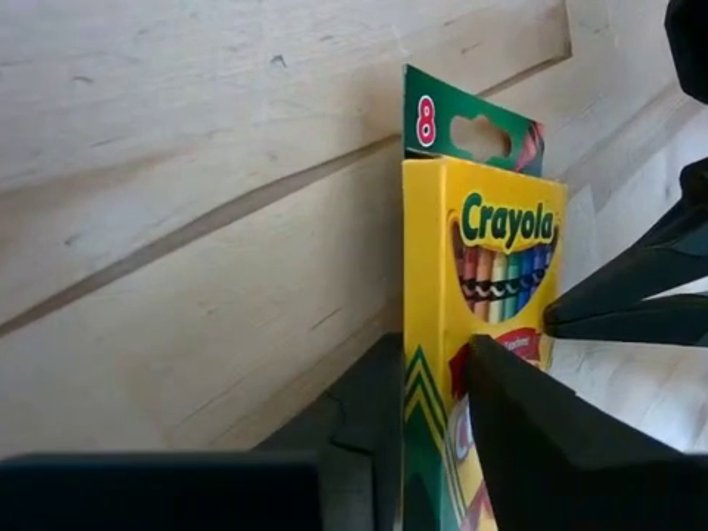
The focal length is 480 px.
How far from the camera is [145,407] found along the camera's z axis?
80 mm

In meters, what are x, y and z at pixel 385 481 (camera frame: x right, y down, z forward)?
(0.005, 0.033, 0.071)

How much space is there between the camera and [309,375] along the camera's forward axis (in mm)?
99

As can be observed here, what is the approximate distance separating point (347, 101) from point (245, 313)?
4.7 cm

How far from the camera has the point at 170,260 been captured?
80mm

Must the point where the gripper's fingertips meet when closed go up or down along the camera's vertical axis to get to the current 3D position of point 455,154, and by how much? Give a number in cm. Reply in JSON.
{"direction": "up", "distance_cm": 4.7}

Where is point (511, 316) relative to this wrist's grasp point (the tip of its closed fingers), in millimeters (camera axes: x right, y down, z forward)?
(22, -7, 11)

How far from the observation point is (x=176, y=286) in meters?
0.081

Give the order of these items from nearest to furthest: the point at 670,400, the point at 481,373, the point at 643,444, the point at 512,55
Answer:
1. the point at 643,444
2. the point at 481,373
3. the point at 512,55
4. the point at 670,400

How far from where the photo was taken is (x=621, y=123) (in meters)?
0.176

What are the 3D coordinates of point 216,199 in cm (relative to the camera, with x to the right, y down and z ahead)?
(-2.3, -1.1, 8.3)

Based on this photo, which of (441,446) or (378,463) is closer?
(378,463)

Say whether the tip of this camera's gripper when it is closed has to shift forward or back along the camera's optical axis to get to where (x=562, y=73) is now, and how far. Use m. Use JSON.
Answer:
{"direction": "forward", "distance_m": 0.038}

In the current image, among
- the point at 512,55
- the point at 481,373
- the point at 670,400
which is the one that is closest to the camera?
the point at 481,373

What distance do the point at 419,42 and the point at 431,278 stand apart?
0.055m

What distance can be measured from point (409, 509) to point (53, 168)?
0.286 feet

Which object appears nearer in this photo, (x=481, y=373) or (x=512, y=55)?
(x=481, y=373)

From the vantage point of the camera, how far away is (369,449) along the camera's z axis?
59 millimetres

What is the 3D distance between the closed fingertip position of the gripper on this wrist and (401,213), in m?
0.033

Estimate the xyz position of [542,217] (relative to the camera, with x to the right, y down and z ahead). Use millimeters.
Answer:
(53, -13, 130)

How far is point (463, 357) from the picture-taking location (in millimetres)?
101

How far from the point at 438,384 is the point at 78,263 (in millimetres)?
65

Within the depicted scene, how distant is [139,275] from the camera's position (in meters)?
0.077

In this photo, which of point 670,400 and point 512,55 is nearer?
point 512,55

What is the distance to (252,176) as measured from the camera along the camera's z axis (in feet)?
0.286

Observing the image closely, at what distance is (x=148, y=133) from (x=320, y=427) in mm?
51

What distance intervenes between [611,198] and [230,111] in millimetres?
153
